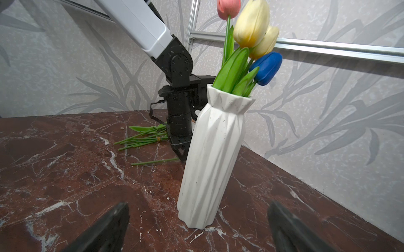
Q1. In this wrist-cam shot, is the vase at x=209, y=157 on the left or the right side of the fingers?
A1. Right.

Q2. Compute the distance along the gripper's forward axis from the finger tips to the vase at x=209, y=157.
A2. Approx. 11 cm.

